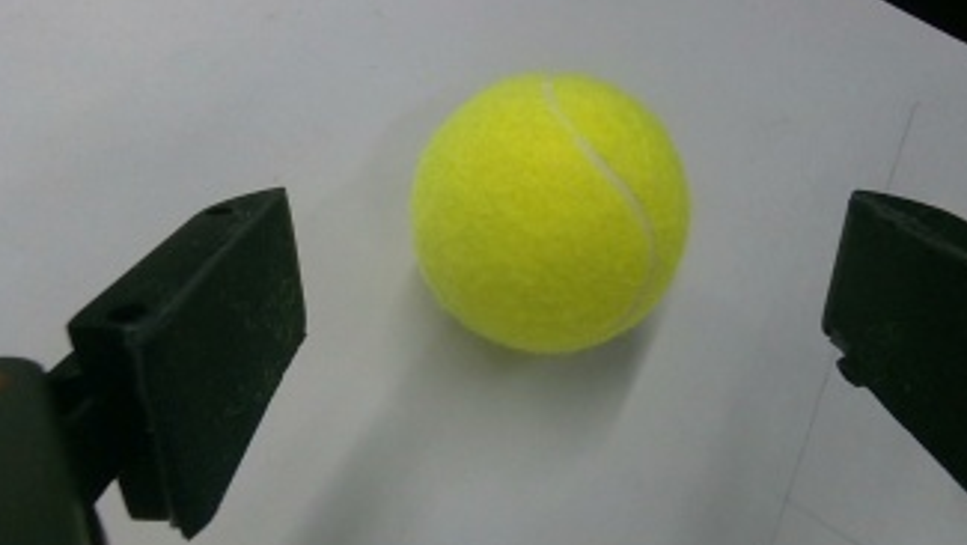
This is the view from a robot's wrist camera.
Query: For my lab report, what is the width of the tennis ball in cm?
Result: Close to 6.2 centimeters.
